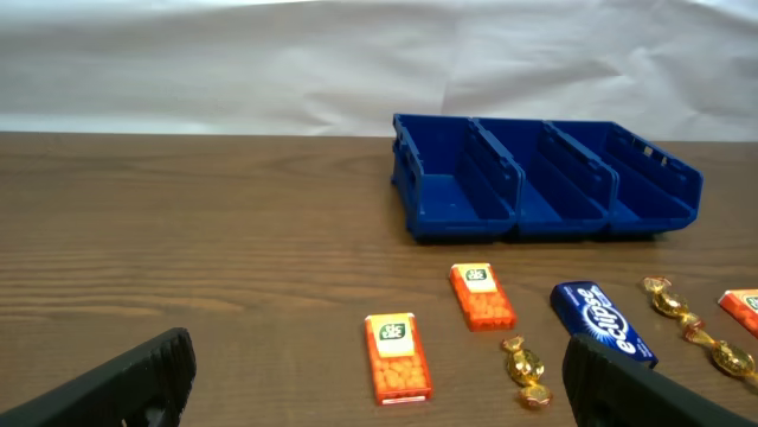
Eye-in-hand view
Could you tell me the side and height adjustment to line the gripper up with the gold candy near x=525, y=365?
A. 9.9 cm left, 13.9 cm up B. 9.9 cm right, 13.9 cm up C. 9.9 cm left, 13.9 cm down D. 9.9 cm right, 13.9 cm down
D
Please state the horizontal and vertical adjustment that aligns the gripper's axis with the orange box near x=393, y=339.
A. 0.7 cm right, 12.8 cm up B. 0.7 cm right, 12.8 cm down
B
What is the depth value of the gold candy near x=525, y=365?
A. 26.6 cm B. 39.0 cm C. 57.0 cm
A
